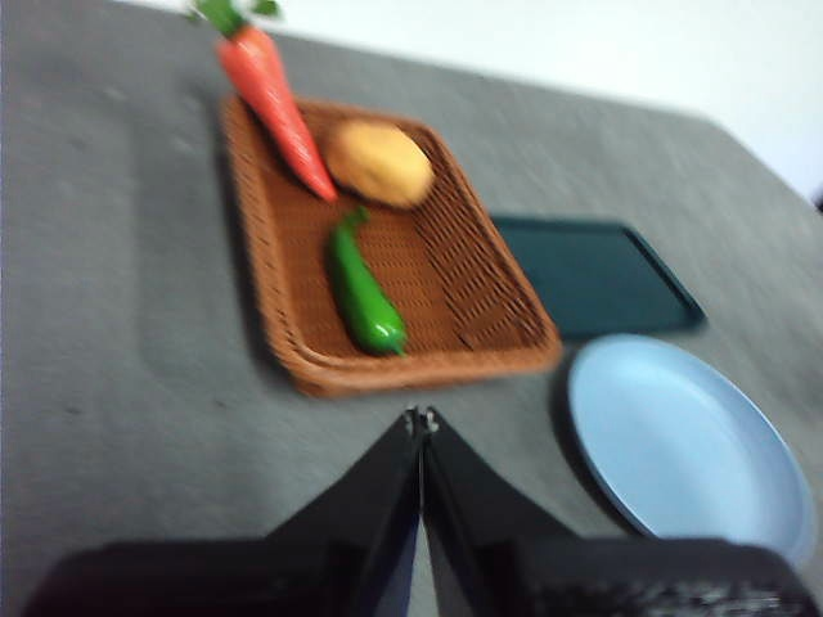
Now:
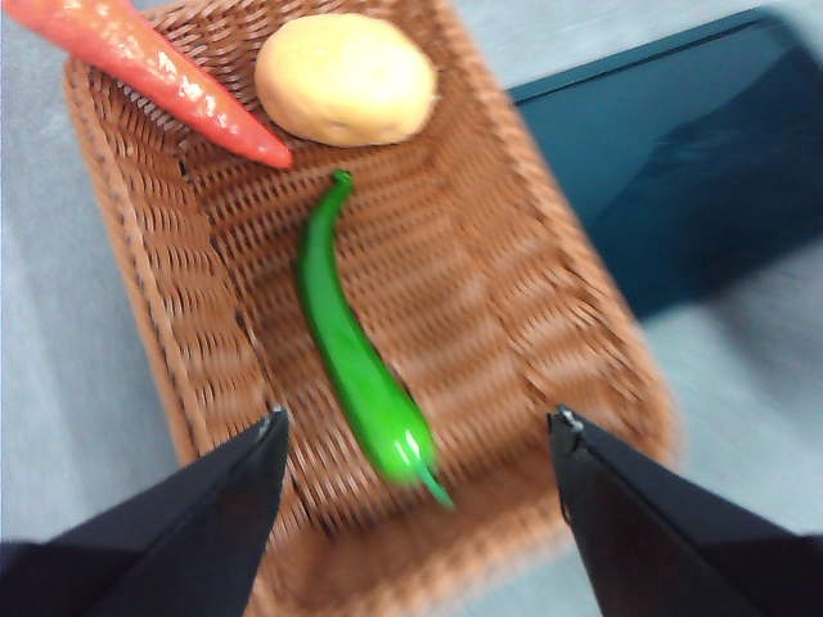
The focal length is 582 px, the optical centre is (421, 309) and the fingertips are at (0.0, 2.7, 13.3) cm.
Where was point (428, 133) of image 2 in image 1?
[423, 211]
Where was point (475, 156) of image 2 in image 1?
[452, 219]
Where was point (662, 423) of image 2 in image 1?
[549, 344]
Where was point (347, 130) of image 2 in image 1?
[377, 185]
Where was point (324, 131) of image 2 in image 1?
[364, 182]
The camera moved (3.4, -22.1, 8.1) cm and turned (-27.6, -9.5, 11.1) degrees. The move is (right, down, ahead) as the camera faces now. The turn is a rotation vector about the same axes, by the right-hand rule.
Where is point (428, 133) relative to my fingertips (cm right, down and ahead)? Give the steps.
Same point in image 1: (423, 211)
Lens distortion: small
Without the rotation = (423, 211) rotated by (27.6, 9.5, -11.1) degrees = (478, -144)
Shift in y = -144 - 133 = -277 px
Pixels from centre = -144 - 309 = -453 px
Depth = (focal length * move down - pixels from centre * move ahead) / shift = (582 * (-22.1) - (-453) * 8.1) / (-277) = (-12862.2 - (-3669.3)) / (-277) = -9192.9 / (-277) = 33.2 cm
Right of the camera = (x - centre x) * depth / focal length = (428 - 421) * 33.2 / 582 = 0.4 cm
Down from the camera = (y - centre y) * depth / focal length = (133 - 309) * 33.2 / 582 = -10.0 cm
From the fingertips = (right, down, depth) - fingertips = (0.4, -10.0, 33.2) - (0.0, 2.7, 13.3) = (0.4, -12.7, 19.9) cm
Would closing now pinch that exact spot? no
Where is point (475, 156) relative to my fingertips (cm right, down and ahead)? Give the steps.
Same point in image 1: (452, 219)
Lens distortion: small
Without the rotation = (452, 219) rotated by (27.6, 9.5, -11.1) degrees = (516, -142)
Shift in y = -142 - 156 = -298 px
Pixels from centre = -142 - 309 = -451 px
Depth = (focal length * move down - pixels from centre * move ahead) / shift = (582 * (-22.1) - (-451) * 8.1) / (-298) = (-12862.2 - (-3653.1)) / (-298) = -9209.1 / (-298) = 30.9 cm
Right of the camera = (x - centre x) * depth / focal length = (475 - 421) * 30.9 / 582 = 2.9 cm
Down from the camera = (y - centre y) * depth / focal length = (156 - 309) * 30.9 / 582 = -8.1 cm
From the fingertips = (right, down, depth) - fingertips = (2.9, -8.1, 30.9) - (0.0, 2.7, 13.3) = (2.9, -10.8, 17.6) cm
Would closing now pinch that exact spot? no
